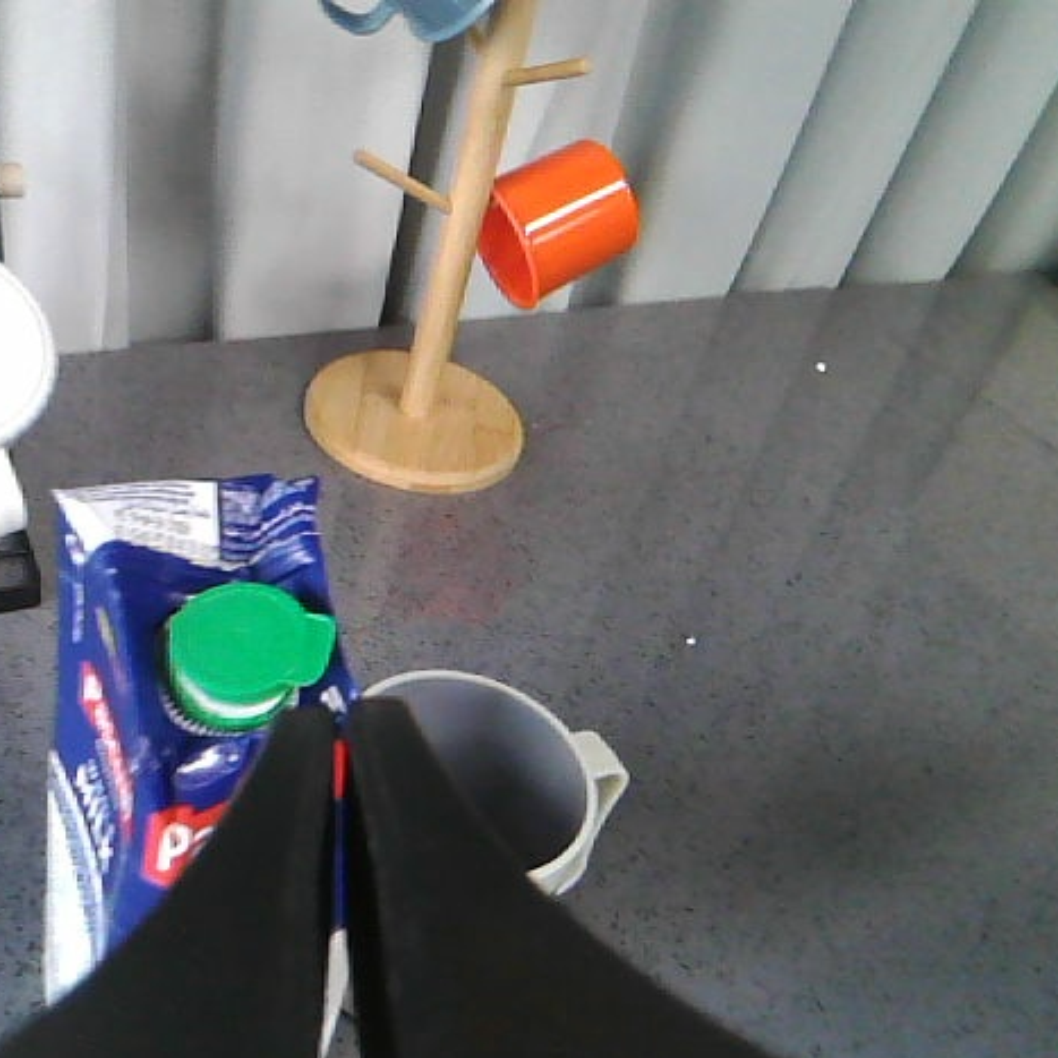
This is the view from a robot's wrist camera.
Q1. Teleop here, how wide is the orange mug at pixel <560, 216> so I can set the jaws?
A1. 0.086 metres

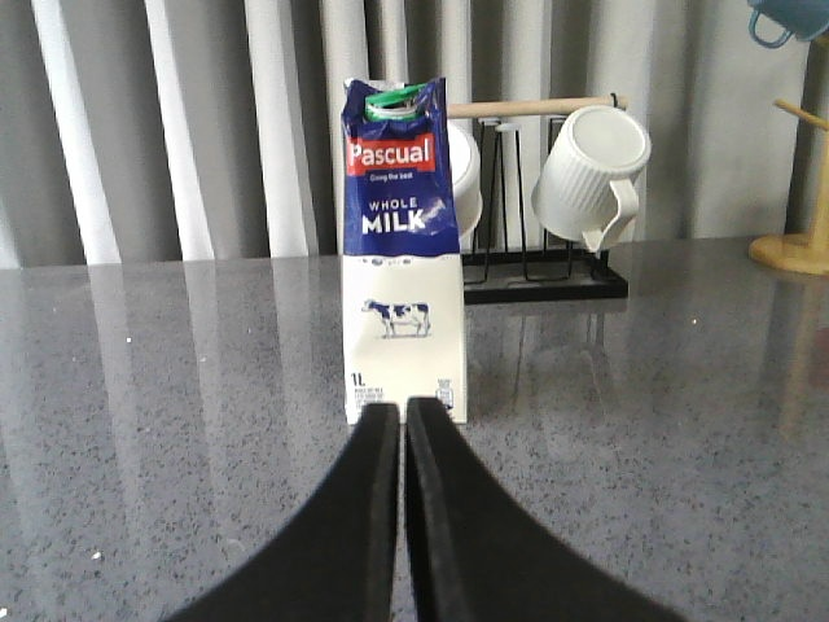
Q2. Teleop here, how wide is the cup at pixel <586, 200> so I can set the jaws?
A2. 0.081 metres

